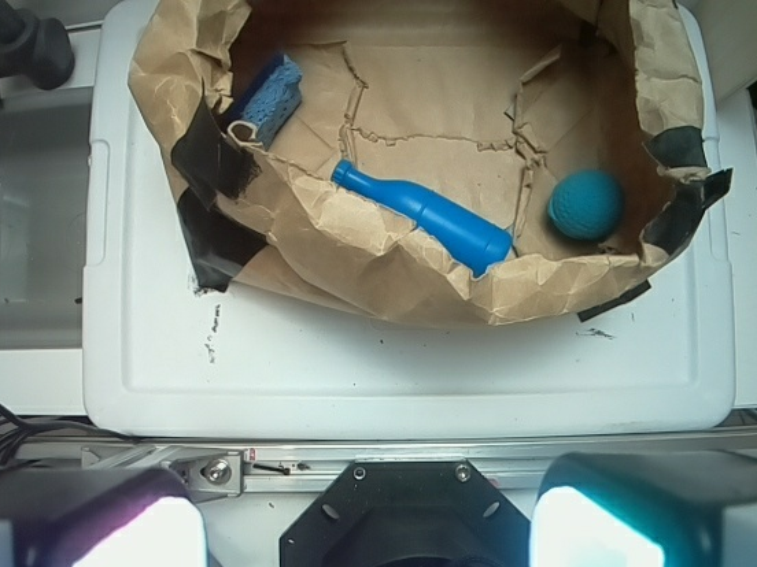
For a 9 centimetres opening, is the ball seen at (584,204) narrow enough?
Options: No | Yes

Yes

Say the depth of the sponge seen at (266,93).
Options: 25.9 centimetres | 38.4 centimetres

25.9 centimetres

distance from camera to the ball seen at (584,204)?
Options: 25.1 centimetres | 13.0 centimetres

25.1 centimetres

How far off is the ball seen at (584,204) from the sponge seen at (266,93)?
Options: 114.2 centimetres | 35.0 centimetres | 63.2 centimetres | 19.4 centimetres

19.4 centimetres

